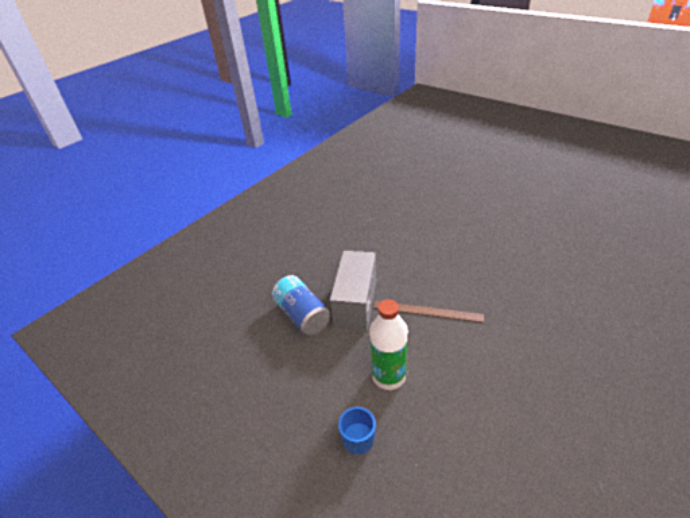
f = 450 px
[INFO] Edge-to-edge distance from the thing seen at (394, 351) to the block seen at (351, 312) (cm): 7.8
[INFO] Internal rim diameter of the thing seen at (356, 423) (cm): 5.0
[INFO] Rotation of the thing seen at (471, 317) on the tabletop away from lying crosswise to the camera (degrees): 13
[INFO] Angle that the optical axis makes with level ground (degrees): 42
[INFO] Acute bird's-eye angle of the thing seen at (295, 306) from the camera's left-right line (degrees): 54
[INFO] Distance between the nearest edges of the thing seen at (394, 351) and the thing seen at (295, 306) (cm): 12.9
